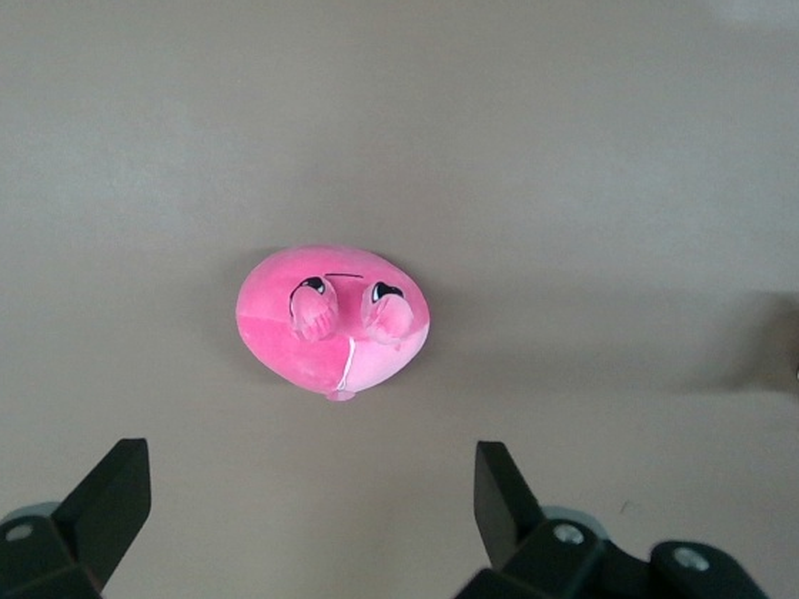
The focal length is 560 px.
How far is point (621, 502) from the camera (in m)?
0.658
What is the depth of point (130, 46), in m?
0.597
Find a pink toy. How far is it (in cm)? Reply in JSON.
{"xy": [331, 315], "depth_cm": 45.4}
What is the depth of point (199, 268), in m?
0.618
